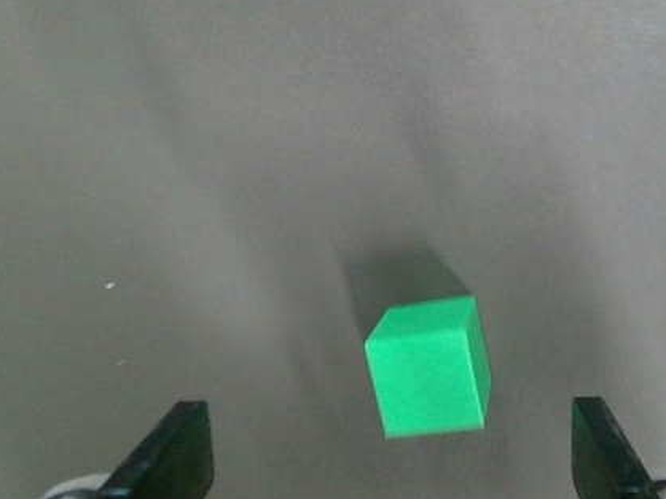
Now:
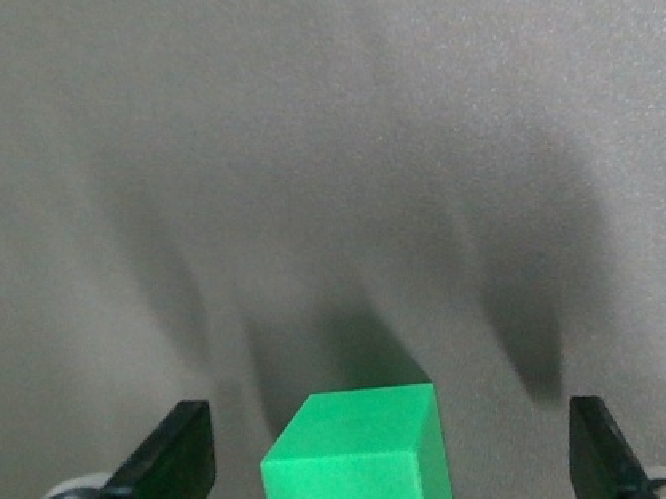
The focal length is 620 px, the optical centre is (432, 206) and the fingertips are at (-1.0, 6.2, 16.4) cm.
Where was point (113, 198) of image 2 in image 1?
[238, 176]
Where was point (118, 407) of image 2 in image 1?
[246, 329]
